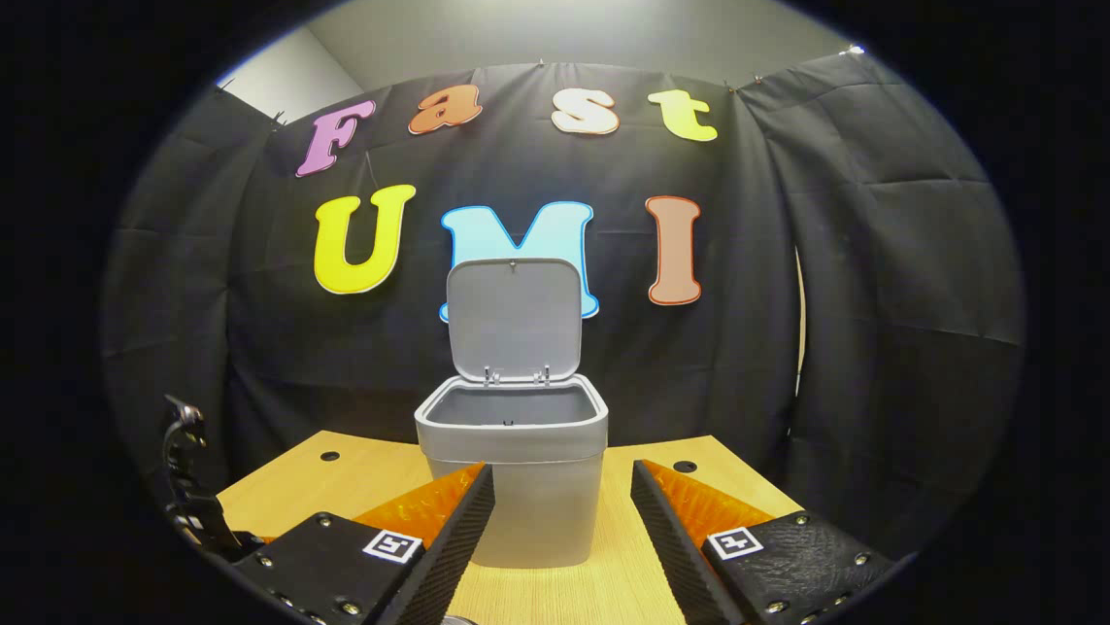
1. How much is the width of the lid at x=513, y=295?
0.191m
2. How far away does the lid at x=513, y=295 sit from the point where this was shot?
0.424m
